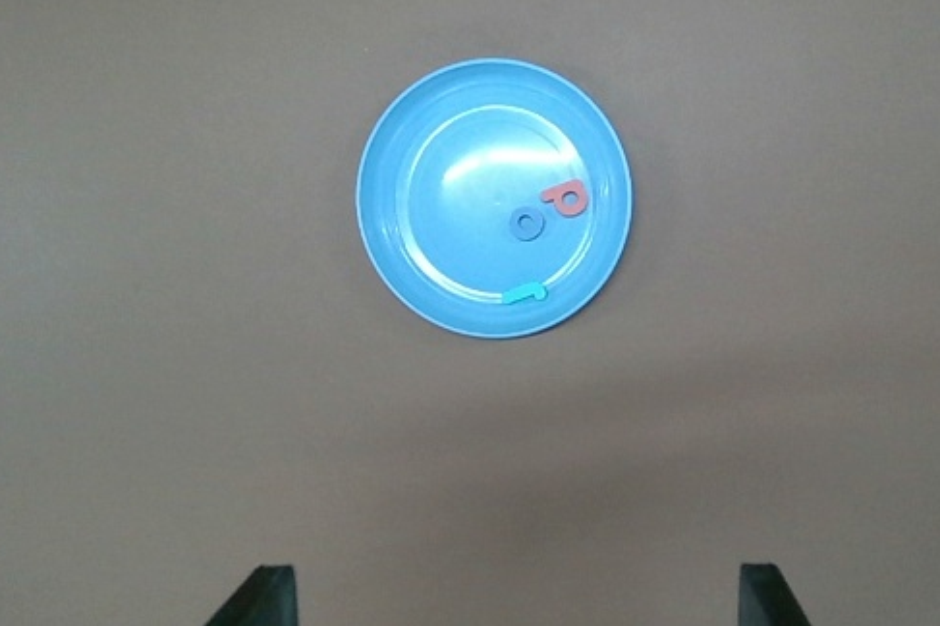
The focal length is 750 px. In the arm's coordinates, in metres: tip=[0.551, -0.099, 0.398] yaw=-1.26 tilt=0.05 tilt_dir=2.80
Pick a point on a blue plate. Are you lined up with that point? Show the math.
Blue plate: pixel (452, 186)
Spot straight below the gripper: (568, 318)
Gap right in the image ≈ -0.083 m
Gap up in the image ≈ 0.097 m
Image right, in the arm's axes = (cos(yaw), sin(yaw)) = (cos(-1.26), sin(-1.26)) = (0.306, -0.952)
Image up, in the arm's axes = (-sin(yaw), cos(yaw)) = (0.952, 0.306)
Move = gap right × image right + gap up × image up = -0.083 × (0.306, -0.952) + 0.097 × (0.952, 0.306) = (0.067, 0.109) m
Target = tip + move = (0.551, -0.099) + (0.067, 0.109) = (0.618, 0.010) m
Length of the move = √(0.067² + 0.109²) = 0.128 m
Lined up (within 0.02 m)? 0.128 ≥ 0.02, so no
